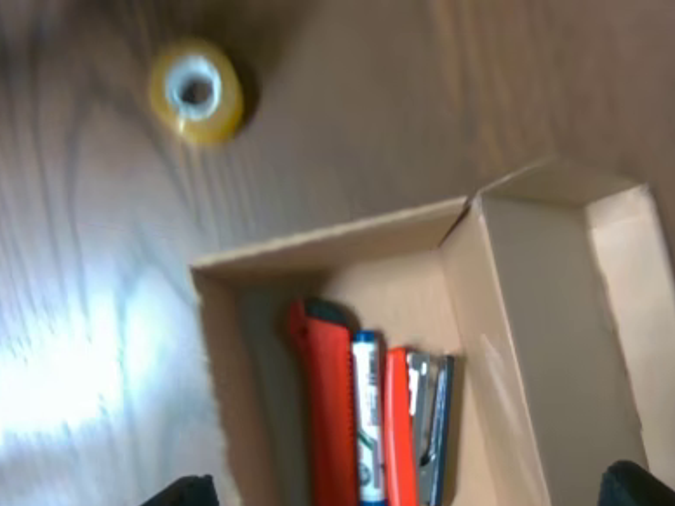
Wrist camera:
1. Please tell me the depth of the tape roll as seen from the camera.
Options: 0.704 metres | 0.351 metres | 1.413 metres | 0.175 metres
0.351 metres
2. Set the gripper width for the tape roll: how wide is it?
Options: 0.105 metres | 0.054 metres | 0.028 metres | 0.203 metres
0.054 metres
